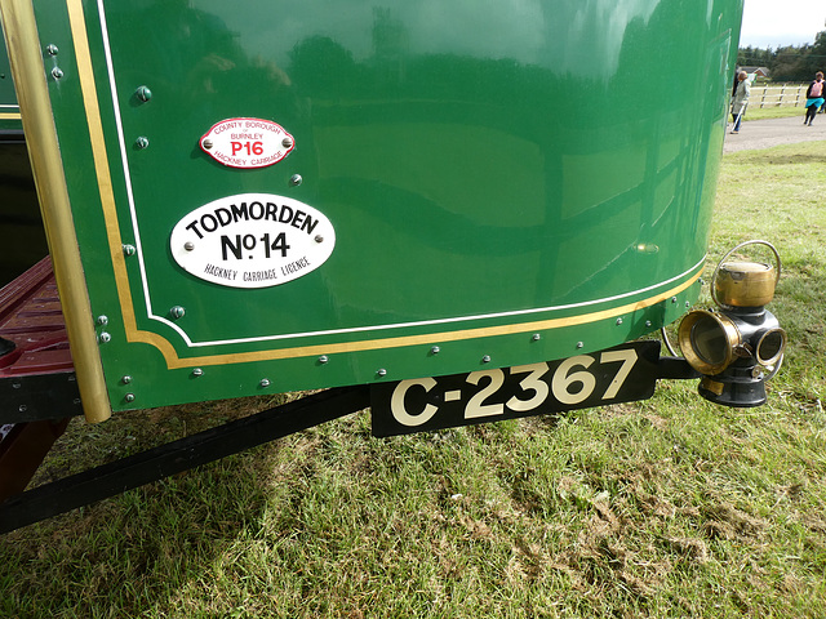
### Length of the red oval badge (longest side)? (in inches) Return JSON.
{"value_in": 4.8}

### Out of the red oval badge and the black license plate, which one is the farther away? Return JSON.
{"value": "black license plate"}

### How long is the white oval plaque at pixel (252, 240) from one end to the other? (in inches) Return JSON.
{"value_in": 8.7}

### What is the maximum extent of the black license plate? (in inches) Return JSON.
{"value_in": 18.5}

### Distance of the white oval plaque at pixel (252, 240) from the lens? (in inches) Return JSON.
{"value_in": 43.5}

